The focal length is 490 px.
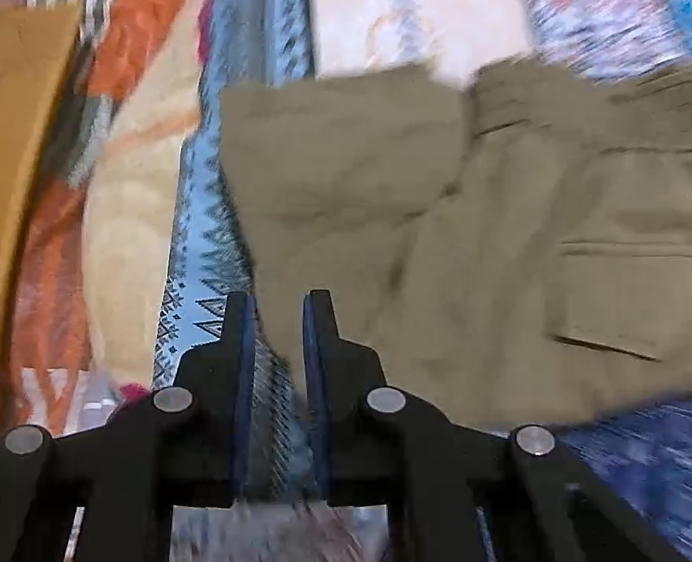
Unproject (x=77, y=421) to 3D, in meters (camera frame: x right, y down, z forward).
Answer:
(-0.149, 0.088, 0.241)

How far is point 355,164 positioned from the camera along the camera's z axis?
0.253 metres

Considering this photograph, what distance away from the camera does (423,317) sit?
0.779 ft

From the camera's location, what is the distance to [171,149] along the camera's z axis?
0.278m

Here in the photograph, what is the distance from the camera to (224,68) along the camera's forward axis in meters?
0.276

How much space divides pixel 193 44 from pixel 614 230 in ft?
1.030

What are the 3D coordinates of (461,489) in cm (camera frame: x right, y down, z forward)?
(1.8, 3.1, 6.6)

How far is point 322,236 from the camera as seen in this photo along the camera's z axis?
0.247 meters

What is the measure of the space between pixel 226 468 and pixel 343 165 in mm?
203

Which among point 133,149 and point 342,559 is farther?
point 133,149

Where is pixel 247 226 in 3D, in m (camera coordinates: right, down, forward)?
(-0.050, -0.028, 0.244)

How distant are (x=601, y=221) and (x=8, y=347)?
1.176ft

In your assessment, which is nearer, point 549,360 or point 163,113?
point 549,360

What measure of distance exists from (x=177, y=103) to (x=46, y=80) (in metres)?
0.124

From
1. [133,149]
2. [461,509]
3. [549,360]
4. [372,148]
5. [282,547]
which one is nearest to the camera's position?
[461,509]

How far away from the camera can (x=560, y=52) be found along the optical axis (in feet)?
0.959

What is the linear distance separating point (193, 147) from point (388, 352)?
16.4cm

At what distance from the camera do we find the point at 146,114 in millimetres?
307

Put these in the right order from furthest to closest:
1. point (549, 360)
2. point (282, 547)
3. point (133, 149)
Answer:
point (133, 149) → point (549, 360) → point (282, 547)

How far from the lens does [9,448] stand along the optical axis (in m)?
0.061

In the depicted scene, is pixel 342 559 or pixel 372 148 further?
pixel 372 148

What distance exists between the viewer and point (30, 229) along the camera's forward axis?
27.9cm

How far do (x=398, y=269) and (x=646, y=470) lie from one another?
0.576 ft
